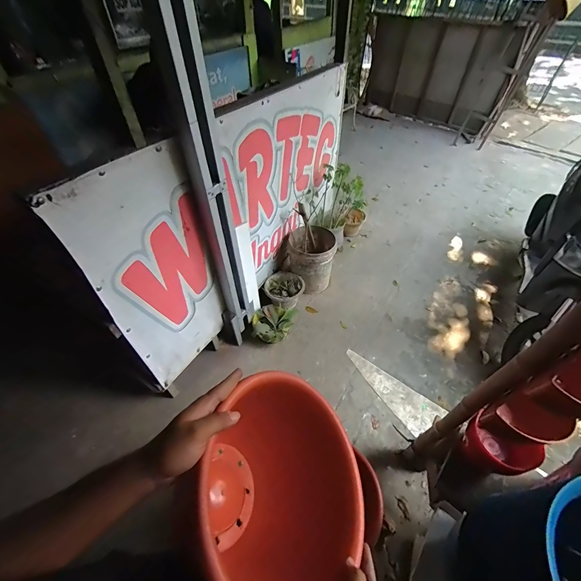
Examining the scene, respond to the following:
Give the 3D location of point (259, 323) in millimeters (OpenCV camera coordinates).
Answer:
(-172, 187, 1623)

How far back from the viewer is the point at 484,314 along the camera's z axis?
1821mm

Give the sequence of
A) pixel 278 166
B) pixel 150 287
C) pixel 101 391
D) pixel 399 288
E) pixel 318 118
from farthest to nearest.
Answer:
pixel 399 288 > pixel 318 118 > pixel 278 166 > pixel 101 391 > pixel 150 287

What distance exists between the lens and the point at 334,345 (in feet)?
5.563

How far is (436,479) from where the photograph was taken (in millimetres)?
874

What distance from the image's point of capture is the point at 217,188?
1.036 m

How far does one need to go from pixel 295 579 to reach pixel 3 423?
1184 millimetres

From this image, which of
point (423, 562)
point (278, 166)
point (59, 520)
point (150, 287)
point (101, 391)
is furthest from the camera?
point (278, 166)

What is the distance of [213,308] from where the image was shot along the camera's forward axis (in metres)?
1.403

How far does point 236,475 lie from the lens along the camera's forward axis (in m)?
0.542

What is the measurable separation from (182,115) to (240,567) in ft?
3.538

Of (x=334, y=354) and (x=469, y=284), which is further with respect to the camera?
(x=469, y=284)

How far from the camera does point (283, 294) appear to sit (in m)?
1.773

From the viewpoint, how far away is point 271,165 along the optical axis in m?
1.409

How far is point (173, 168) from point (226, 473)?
2.899 feet

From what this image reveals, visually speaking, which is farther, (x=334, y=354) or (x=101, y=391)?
(x=334, y=354)

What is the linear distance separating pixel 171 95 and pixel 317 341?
1.330m

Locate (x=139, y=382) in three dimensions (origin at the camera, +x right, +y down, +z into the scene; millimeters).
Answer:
(-706, 431, 1339)

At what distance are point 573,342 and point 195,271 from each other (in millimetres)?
1166

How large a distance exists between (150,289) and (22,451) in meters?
0.811

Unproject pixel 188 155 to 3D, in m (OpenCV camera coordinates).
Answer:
(-0.339, -0.449, 0.959)

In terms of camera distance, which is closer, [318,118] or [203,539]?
[203,539]

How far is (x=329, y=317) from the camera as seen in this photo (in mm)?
1805
